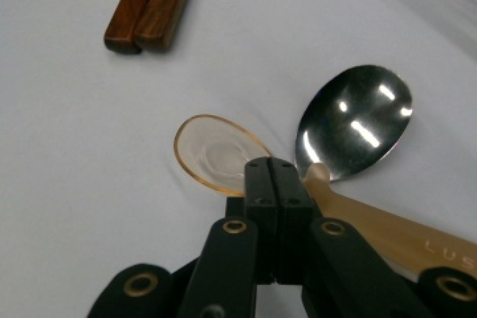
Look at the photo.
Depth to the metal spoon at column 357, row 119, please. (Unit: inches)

~4.4 in.

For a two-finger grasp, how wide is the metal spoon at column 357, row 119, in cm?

~4.3 cm.

